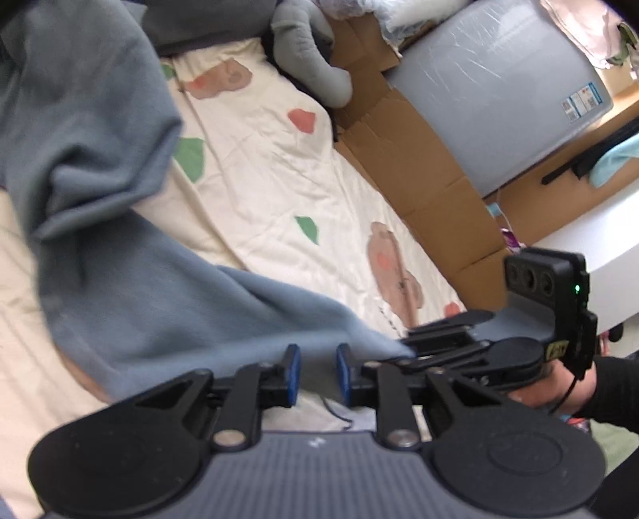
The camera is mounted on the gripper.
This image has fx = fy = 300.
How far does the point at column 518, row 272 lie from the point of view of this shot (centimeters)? about 18.4 cm
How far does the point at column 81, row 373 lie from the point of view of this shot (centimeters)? about 18.1 cm
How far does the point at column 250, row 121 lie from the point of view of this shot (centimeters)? about 47.9 cm
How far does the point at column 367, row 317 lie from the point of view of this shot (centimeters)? about 47.8 cm
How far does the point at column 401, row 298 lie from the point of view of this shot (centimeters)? about 57.7 cm
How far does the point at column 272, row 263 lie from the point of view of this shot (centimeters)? about 39.2 cm
